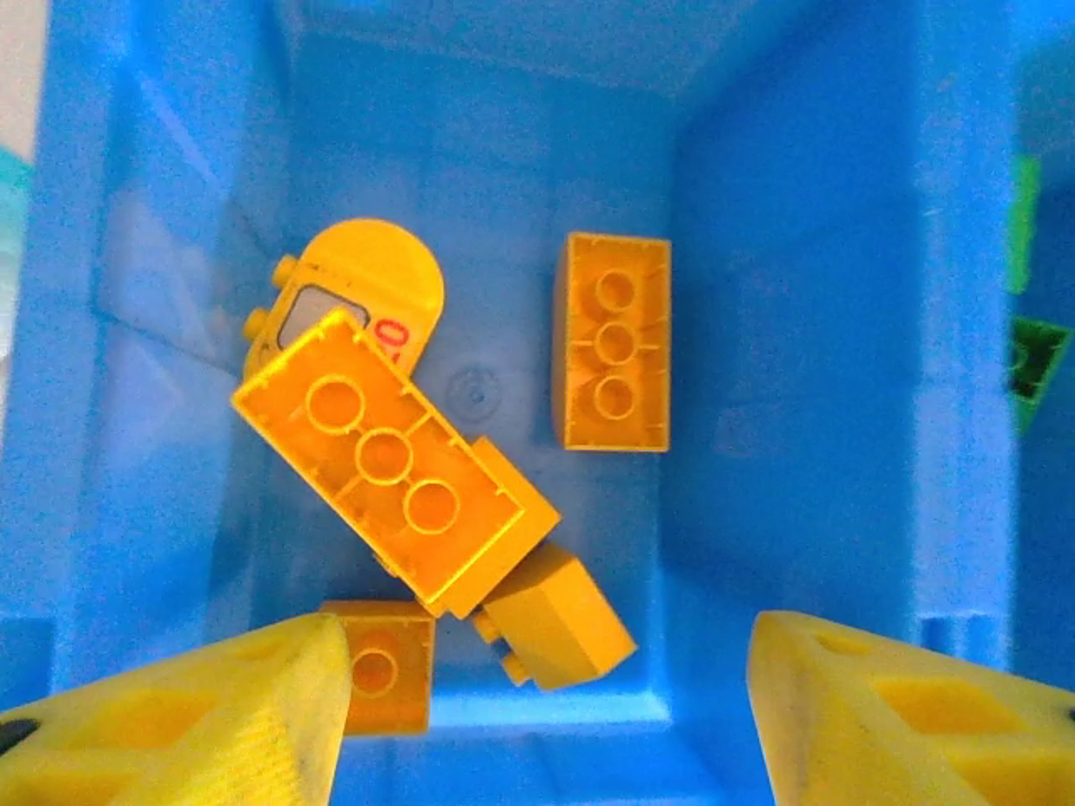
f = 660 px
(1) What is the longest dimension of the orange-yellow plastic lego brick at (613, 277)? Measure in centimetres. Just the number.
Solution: 6.4
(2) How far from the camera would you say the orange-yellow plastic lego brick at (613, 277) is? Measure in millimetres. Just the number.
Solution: 199
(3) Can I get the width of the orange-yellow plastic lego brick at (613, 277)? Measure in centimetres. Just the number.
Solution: 3.5
